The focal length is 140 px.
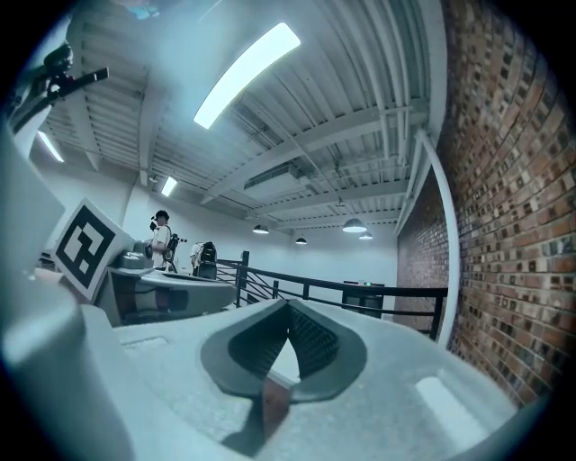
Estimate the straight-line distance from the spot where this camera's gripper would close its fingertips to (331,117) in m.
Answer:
2.141

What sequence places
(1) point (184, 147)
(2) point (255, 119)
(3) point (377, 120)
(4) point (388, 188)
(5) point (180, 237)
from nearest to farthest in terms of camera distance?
1. (3) point (377, 120)
2. (2) point (255, 119)
3. (1) point (184, 147)
4. (4) point (388, 188)
5. (5) point (180, 237)

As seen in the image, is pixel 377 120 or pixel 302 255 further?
pixel 302 255

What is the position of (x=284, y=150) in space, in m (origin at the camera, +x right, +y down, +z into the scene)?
(-0.071, -1.230, 1.891)

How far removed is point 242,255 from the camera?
418.5 cm

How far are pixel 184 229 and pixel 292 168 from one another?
3854 mm

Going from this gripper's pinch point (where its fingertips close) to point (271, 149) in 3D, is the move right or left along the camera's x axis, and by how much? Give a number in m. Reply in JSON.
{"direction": "left", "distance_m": 0.304}

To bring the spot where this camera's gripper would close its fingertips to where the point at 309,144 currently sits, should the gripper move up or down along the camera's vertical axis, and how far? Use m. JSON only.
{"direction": "up", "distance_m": 1.220}

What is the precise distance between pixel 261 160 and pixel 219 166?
1.173m

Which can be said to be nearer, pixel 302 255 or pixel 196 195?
pixel 196 195

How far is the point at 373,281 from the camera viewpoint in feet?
17.435

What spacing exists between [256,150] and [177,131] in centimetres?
144.4

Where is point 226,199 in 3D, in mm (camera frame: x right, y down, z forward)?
(-2221, -1130, 4464)

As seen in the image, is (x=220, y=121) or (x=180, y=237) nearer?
(x=220, y=121)

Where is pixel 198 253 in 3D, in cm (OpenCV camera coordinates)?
(-151.4, 36.5, 200.2)

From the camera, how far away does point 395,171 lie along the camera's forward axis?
88.12 inches

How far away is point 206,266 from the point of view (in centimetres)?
197.1

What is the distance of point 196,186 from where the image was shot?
11.648 ft

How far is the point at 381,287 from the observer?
1121mm

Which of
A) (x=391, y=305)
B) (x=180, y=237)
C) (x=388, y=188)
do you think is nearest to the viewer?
(x=388, y=188)

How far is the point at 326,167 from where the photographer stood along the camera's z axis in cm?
237.8

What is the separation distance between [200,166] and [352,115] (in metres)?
3.140

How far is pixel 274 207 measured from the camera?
4538mm

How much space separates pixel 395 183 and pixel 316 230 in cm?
471.1

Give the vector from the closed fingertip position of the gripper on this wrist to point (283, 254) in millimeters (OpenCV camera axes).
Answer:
(-311, 1077, 6537)

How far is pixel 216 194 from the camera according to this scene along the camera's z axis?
333.6cm

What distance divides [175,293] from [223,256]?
17.151 feet
